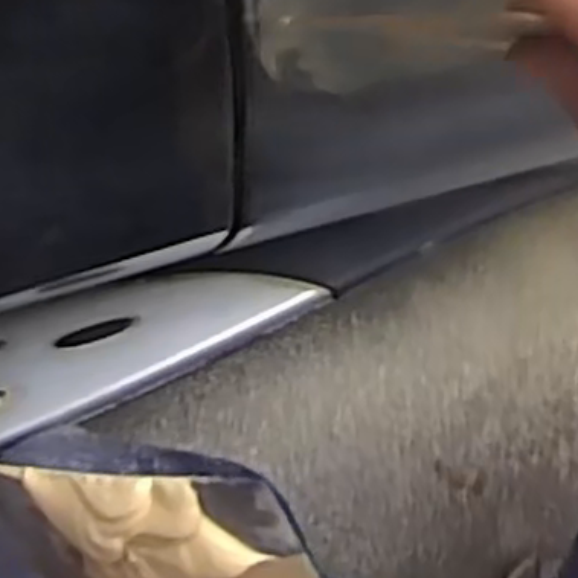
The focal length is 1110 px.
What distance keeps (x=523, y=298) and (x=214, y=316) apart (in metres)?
0.355

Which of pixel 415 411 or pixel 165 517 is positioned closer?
pixel 165 517

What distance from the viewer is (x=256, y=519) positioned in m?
0.235

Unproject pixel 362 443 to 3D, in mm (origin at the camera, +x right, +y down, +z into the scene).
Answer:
(59, 124, 889)

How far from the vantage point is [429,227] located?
2.017 ft

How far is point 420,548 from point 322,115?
0.563 m

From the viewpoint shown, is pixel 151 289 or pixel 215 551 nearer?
pixel 215 551

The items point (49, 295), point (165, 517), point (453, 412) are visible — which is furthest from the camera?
point (453, 412)

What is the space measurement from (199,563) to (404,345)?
676mm

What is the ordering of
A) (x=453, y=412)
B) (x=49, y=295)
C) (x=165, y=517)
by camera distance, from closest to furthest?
(x=165, y=517)
(x=49, y=295)
(x=453, y=412)

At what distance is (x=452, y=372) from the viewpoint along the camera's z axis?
89.9 centimetres

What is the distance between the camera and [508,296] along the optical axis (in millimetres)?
903

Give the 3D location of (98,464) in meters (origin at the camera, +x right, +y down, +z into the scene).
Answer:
(-0.105, 0.096, 0.602)

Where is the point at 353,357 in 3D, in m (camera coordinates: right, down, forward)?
(0.052, 0.056, 0.907)

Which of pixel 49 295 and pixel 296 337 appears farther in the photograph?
pixel 296 337

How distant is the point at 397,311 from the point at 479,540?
19.5 cm

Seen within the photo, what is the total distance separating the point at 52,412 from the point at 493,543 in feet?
1.296

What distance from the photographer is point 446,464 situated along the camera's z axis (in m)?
0.879

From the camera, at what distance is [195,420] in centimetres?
90.8

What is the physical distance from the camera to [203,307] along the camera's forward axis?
0.630 meters

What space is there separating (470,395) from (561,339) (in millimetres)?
85

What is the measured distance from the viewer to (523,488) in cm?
87.2

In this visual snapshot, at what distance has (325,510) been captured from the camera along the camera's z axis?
884 millimetres
